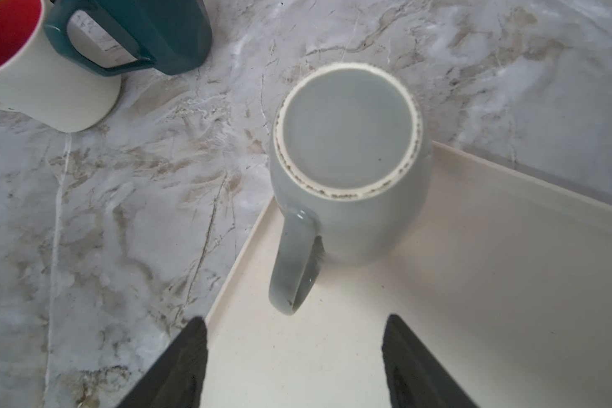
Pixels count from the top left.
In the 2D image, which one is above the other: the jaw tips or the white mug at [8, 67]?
The white mug at [8, 67]
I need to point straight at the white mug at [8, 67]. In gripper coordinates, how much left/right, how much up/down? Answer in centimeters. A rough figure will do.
Left: 20 centimeters; up: 6 centimeters
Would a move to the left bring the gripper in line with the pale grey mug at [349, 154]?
No
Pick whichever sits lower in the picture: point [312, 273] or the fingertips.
The fingertips
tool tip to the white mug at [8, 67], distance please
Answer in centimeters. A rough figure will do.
25 centimeters
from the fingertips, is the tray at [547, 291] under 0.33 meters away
Yes
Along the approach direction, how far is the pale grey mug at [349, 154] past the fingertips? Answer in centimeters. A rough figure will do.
3 centimeters
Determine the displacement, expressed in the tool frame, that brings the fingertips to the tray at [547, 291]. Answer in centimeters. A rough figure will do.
Right: 14 centimeters; down: 4 centimeters; forward: 5 centimeters
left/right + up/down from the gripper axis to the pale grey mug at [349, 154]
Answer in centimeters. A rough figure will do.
Right: 2 centimeters; up: 5 centimeters
